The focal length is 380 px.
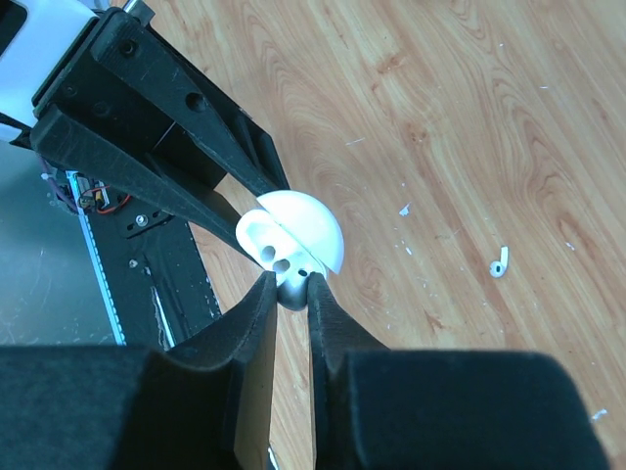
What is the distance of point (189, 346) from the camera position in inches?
3.06

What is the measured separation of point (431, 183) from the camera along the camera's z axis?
0.397 m

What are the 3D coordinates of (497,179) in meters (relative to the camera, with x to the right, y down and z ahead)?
(0.190, -0.054, 0.385)

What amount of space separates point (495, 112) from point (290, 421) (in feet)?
1.262

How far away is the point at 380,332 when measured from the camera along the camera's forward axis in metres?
0.384

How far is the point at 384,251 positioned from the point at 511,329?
0.462ft

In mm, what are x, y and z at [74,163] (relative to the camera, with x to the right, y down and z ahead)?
(-103, -30, 165)

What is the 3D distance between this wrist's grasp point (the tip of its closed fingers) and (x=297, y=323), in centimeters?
26.3

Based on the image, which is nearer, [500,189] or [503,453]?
[503,453]

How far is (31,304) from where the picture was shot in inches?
18.07

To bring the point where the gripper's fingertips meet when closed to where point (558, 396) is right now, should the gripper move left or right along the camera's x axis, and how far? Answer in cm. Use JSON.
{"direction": "right", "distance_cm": 2.8}

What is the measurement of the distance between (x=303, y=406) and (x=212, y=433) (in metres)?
0.362

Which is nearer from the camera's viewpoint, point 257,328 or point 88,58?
point 257,328

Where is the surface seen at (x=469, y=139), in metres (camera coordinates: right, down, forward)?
(0.167, -0.097, 0.396)

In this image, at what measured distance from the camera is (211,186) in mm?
233

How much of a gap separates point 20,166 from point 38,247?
0.376 ft

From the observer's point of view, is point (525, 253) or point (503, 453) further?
point (525, 253)

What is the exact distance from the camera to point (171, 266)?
1.423ft

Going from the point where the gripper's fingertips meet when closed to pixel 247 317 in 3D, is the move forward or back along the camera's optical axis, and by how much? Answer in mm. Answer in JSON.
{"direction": "back", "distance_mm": 51}

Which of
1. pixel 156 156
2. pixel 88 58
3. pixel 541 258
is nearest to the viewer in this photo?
pixel 88 58

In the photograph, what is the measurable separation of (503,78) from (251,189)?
0.350m

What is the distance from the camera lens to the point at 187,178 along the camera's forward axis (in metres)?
0.205

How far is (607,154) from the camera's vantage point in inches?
14.54

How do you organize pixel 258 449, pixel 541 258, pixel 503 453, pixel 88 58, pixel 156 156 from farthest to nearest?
pixel 541 258
pixel 156 156
pixel 88 58
pixel 258 449
pixel 503 453

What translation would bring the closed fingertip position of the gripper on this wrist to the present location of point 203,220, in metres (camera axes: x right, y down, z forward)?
(-0.044, -0.025, 0.033)

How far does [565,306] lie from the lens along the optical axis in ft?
1.171

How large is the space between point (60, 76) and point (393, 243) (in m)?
0.313
